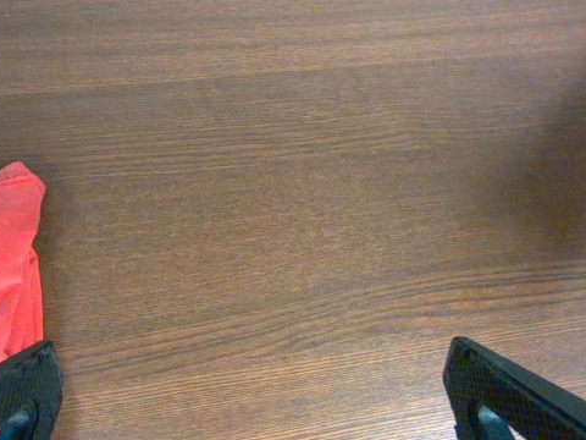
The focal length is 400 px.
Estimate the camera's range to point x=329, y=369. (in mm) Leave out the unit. 320
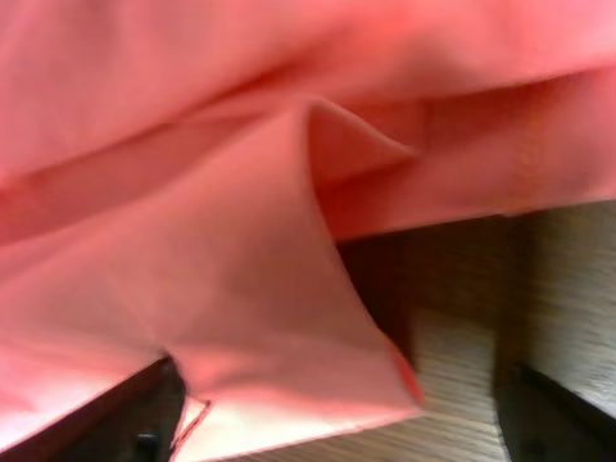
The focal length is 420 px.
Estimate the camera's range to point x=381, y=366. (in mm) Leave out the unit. 101
